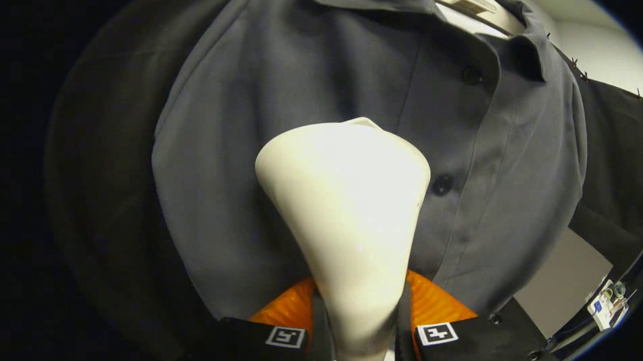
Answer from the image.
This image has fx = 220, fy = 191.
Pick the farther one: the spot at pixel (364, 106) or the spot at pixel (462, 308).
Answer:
spot at pixel (364, 106)
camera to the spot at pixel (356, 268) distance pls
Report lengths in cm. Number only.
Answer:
9.0
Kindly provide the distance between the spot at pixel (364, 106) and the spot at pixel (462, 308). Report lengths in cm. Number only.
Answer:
15.1
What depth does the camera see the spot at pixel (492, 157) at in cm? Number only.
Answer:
13.0
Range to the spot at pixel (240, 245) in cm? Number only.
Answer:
16.5
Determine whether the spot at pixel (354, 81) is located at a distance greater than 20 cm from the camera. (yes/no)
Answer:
No.
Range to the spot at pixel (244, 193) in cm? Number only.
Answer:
15.7
